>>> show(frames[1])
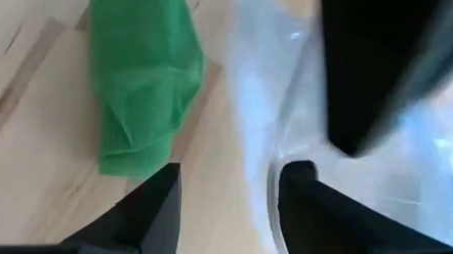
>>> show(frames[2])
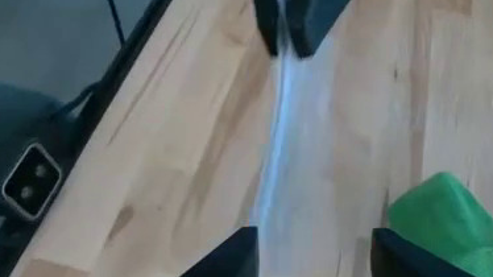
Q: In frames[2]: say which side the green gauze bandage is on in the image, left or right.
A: Right.
